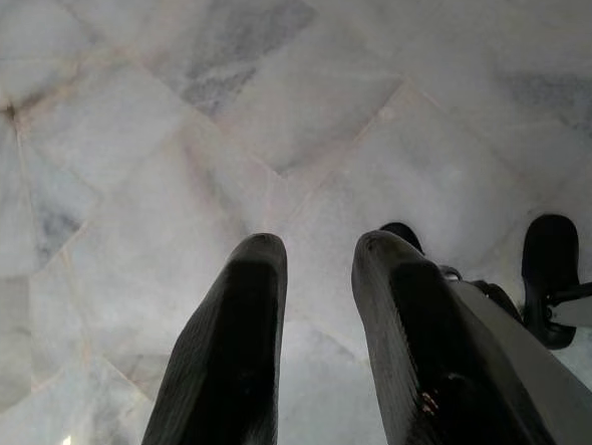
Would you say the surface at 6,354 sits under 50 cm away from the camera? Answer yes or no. No
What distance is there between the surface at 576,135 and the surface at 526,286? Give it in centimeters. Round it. 24
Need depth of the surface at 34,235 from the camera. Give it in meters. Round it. 0.78
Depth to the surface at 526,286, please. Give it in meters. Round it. 0.62
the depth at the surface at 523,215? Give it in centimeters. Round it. 62
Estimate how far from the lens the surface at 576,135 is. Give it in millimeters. 611
